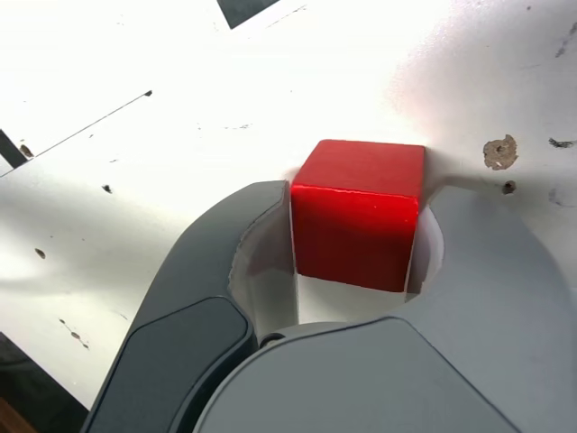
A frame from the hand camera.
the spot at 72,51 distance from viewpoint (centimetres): 16.1
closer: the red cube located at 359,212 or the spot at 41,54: red cube located at 359,212
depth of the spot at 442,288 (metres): 0.070
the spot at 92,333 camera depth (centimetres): 33.5
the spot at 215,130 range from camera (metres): 0.159
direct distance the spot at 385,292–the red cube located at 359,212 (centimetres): 8.6
